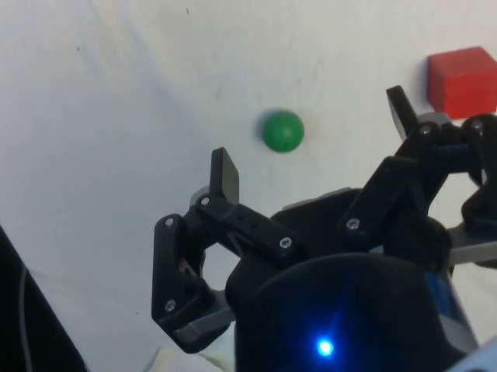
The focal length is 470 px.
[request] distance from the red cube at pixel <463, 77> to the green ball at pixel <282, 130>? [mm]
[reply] Approximately 169 mm
